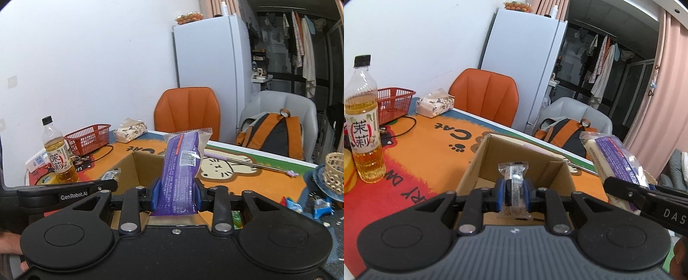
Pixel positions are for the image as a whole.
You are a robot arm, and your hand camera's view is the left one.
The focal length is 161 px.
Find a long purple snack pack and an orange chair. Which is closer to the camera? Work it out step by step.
Long purple snack pack: pixel (183, 165), depth ≈ 13.3 cm
Orange chair: pixel (188, 112), depth ≈ 116.2 cm
Depths: 13.3 < 116.2
Closer: long purple snack pack
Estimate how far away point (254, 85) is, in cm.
154.1
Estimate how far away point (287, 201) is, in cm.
24.6
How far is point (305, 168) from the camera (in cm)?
36.3
